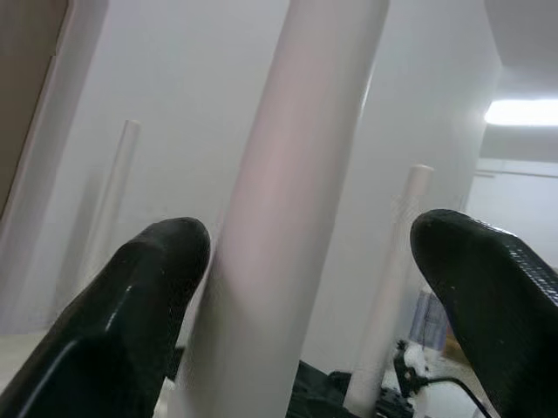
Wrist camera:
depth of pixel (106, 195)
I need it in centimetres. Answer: Roughly 59 cm from the viewpoint.
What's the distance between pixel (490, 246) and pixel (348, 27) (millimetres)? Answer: About 63 mm apart.
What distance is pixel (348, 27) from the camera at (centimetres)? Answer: I'd say 9 cm.
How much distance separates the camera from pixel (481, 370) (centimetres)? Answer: 7 cm or so.
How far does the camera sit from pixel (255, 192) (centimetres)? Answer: Pixel (255, 192) sits about 9 cm away.
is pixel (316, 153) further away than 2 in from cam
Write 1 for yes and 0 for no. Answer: 1
